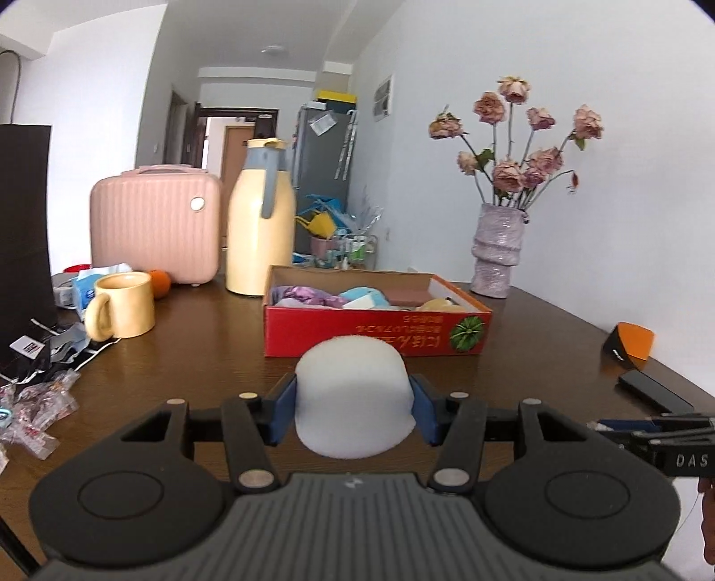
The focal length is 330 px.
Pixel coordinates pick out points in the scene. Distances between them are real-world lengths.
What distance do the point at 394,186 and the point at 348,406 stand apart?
2.145 meters

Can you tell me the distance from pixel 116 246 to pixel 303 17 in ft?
10.164

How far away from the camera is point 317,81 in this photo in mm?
3702

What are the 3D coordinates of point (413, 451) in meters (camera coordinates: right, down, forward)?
(0.053, 0.140, 0.283)

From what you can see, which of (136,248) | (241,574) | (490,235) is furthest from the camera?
(490,235)

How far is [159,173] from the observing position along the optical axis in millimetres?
621

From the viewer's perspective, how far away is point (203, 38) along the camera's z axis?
8.421ft

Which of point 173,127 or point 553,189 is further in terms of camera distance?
point 173,127

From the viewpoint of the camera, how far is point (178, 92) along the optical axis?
9.492ft

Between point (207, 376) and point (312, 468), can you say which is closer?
point (312, 468)

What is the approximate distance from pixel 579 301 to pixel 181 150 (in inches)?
174.85

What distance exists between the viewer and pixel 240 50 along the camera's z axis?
303.3cm

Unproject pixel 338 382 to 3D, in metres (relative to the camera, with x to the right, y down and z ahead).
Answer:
(-0.007, 0.032, 0.129)

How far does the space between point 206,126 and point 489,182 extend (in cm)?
451.5

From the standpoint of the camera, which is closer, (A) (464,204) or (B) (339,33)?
(A) (464,204)

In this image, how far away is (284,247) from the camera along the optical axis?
65.0cm

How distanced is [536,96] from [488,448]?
108.6 centimetres

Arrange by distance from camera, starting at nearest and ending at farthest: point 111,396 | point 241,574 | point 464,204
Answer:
point 241,574 → point 111,396 → point 464,204

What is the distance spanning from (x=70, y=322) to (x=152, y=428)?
1.758 ft

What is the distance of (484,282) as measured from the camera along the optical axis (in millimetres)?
845

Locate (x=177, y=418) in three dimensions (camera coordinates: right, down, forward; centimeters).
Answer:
(-5.1, 3.4, 8.1)

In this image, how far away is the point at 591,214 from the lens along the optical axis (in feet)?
2.325

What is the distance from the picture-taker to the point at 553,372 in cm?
45.4
